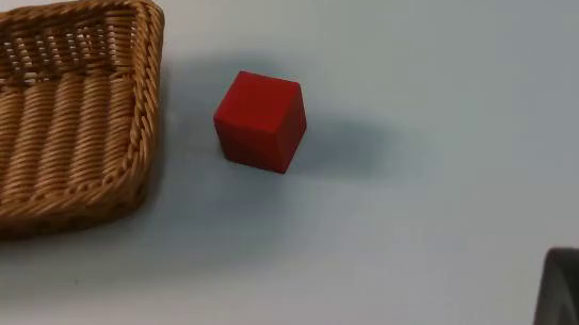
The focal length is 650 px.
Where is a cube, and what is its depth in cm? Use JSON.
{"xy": [261, 120], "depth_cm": 45.6}
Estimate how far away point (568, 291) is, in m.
0.10
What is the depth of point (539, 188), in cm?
46.3
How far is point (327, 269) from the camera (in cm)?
43.3
